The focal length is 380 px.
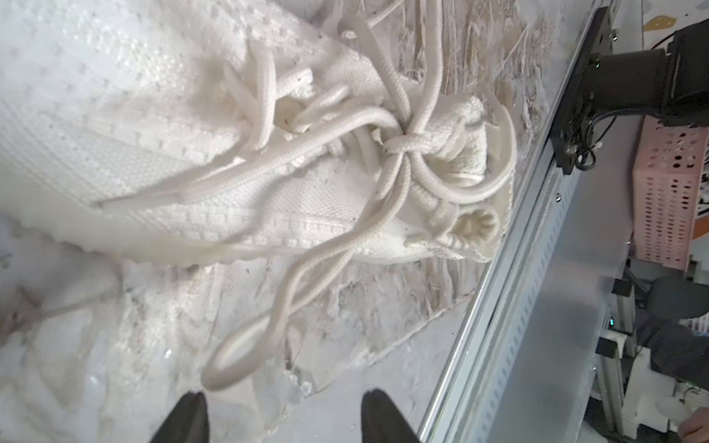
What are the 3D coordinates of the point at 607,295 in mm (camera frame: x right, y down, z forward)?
(440, 120, 778)

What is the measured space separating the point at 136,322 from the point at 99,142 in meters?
0.07

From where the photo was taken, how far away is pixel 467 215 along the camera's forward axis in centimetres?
13.7

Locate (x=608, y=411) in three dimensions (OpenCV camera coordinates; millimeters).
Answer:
(503, 358, 903)

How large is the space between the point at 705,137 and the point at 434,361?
27.22 inches

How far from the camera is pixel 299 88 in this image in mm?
107

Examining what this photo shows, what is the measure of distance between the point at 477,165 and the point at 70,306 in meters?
0.14

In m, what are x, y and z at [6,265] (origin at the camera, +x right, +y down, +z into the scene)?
(-0.098, 0.012, 0.091)

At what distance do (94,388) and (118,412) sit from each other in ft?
0.04

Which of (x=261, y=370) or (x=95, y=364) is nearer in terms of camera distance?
(x=95, y=364)

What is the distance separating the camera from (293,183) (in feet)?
0.35

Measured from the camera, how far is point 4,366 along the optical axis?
0.09 meters

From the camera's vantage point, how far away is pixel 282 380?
7.14 inches

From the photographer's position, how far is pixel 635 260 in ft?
3.16

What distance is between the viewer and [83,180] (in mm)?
76

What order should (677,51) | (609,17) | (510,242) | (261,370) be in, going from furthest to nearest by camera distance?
1. (609,17)
2. (677,51)
3. (510,242)
4. (261,370)

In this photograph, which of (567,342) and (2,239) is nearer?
(2,239)

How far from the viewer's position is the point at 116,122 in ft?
0.25

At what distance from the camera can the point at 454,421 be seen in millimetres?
342

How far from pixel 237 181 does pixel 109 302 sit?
0.07m

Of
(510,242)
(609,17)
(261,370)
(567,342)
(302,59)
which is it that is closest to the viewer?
(302,59)

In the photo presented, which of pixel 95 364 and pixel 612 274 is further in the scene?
pixel 612 274

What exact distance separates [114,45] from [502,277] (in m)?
0.37
